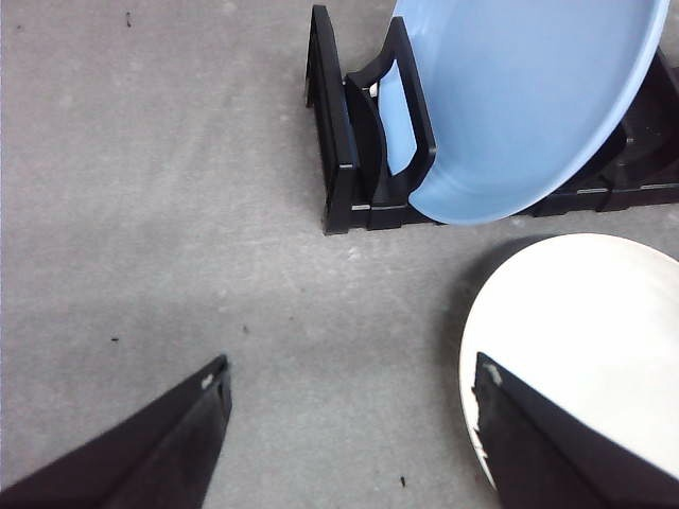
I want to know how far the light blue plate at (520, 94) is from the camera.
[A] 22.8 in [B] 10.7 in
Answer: [B]
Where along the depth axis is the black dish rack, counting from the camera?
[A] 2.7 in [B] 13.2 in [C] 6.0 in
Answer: [B]
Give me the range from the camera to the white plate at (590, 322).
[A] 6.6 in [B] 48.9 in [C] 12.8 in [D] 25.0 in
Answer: [C]
